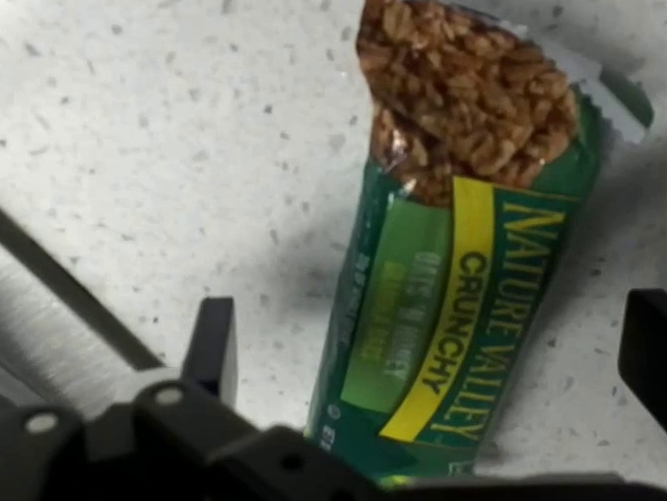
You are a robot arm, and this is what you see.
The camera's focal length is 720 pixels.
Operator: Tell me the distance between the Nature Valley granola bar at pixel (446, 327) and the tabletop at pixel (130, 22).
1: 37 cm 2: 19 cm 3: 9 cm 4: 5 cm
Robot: 3
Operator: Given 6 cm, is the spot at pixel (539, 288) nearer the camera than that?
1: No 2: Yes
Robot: 1
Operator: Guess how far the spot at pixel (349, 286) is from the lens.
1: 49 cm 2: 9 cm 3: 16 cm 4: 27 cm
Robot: 3
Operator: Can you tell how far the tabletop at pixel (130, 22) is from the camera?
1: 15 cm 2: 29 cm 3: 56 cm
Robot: 1
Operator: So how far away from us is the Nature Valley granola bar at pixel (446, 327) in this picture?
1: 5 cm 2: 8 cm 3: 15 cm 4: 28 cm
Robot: 3
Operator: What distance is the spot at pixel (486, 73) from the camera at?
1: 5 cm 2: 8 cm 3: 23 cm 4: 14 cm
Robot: 4
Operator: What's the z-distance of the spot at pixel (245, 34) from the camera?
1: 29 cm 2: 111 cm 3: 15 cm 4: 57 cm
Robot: 3
